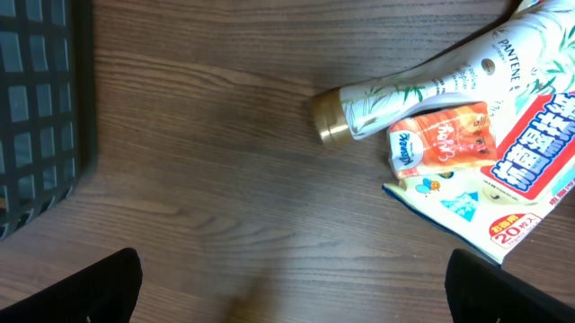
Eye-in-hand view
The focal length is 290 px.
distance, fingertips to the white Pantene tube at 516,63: 21 centimetres
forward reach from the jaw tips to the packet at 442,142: 15 centimetres
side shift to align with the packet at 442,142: 12 centimetres right
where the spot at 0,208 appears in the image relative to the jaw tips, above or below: above
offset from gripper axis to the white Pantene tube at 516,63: 16 centimetres right, 5 centimetres up
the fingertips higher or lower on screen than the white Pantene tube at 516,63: lower
